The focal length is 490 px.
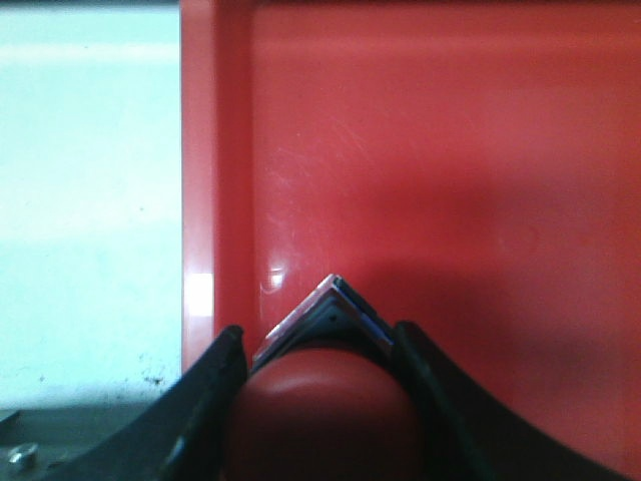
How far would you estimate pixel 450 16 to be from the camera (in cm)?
21.6

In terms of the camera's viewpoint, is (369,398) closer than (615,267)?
Yes

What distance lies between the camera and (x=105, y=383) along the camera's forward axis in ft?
0.683

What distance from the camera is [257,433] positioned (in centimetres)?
8.5

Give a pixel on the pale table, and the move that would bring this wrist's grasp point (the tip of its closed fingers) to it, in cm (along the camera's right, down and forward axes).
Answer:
(91, 150), offset (-10.0, -6.5, 9.7)

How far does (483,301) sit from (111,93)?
0.600 feet

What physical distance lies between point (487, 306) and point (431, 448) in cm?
13.6

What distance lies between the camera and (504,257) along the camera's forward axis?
212 mm

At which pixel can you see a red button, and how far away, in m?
(321, 411), 0.085 m

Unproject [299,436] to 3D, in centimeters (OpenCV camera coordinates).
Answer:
(-0.3, 3.5, 8.5)

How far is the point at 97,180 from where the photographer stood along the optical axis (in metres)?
0.213

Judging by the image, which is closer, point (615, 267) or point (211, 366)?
point (211, 366)

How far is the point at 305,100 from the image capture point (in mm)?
214

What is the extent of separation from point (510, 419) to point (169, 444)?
5.0cm

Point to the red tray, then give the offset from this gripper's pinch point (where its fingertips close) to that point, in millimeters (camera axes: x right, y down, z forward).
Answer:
[451, 150], offset (55, -66, 97)

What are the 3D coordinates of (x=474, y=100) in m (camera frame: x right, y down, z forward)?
(0.068, -0.056, 0.215)

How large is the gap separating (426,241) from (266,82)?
0.318 feet

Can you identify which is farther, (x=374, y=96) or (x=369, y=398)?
(x=374, y=96)

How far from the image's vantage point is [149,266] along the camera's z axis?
0.694 feet

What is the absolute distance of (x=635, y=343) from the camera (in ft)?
0.690
